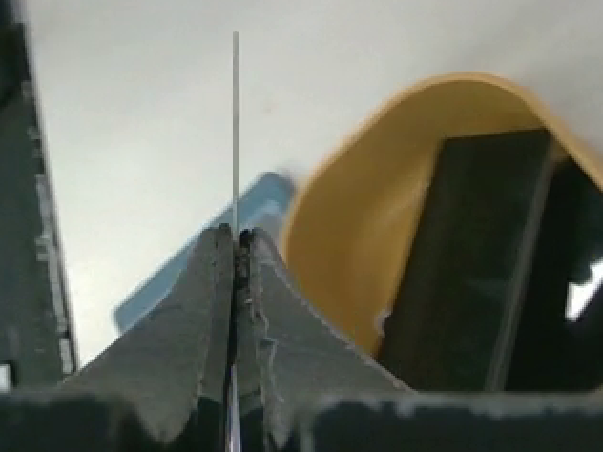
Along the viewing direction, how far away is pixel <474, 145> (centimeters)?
27.0 centimeters
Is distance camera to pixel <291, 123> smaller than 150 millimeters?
no
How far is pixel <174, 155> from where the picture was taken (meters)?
0.385 meters
